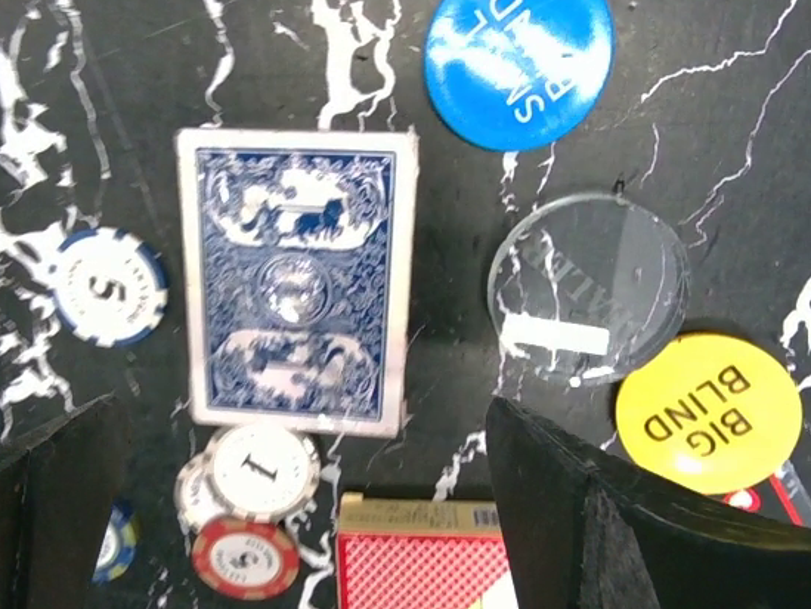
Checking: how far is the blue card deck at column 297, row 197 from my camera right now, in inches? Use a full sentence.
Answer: From where the picture was taken, the blue card deck at column 297, row 197 is about 6.9 in away.
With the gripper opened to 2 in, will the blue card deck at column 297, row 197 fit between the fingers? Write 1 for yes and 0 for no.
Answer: 0
